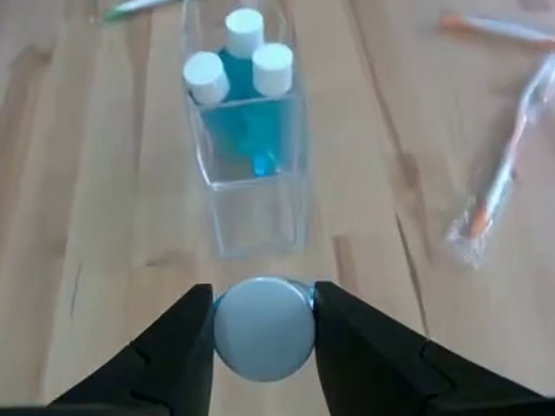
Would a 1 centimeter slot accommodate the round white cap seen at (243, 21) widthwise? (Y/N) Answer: N
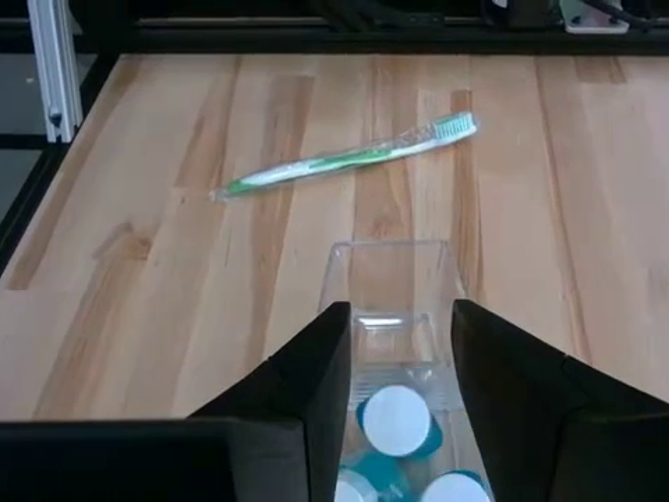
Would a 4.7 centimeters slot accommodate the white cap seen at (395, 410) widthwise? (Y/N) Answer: Y
